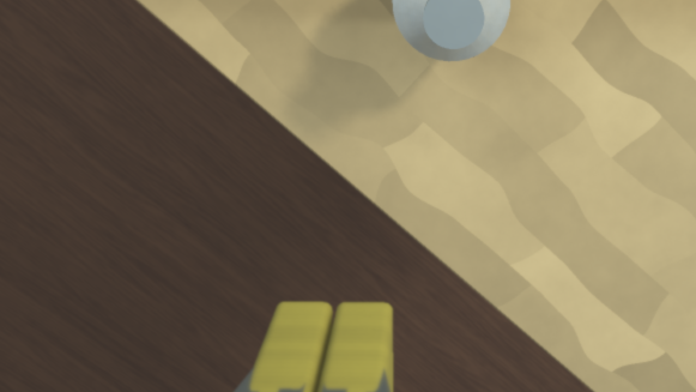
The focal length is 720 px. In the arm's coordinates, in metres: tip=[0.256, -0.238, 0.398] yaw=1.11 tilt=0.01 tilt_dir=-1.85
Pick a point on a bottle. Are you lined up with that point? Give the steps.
Bottle: at (451, 4)
Spot straight below the gripper: (409, 40)
Gap right in the picture ≈ 0.023 m
Gap up in the picture ≈ 0.028 m
Picture right, in the arm's axes = (cos(yaw), sin(yaw)) = (cos(1.11), sin(1.11)) = (0.445, 0.896)
Picture up, in the arm's axes = (-sin(yaw), cos(yaw)) = (-0.896, 0.445)
Move = gap right × picture right + gap up × picture up = 0.023 × (0.445, 0.896) + 0.028 × (-0.896, 0.445) = (-0.015, 0.033) m
Goal = tip + move = (0.256, -0.238) + (-0.015, 0.033) = (0.241, -0.205) m
Length of the move = √((-0.015)² + 0.033²) = 0.036 m
Lined up (within 0.02 m)? 0.036 ≥ 0.02, so no
